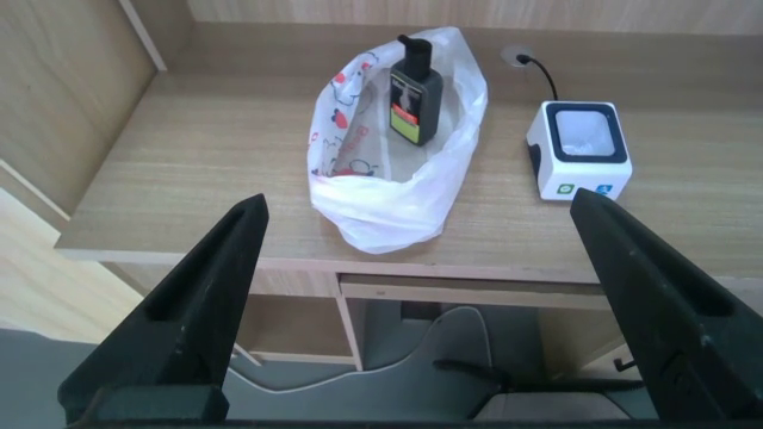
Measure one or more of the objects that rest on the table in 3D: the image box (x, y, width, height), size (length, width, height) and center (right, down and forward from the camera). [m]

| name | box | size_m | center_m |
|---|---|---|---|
| white cube device | [527, 101, 105, 99] | [0.107, 0.096, 0.067] | [0.238, -0.074, 0.495] |

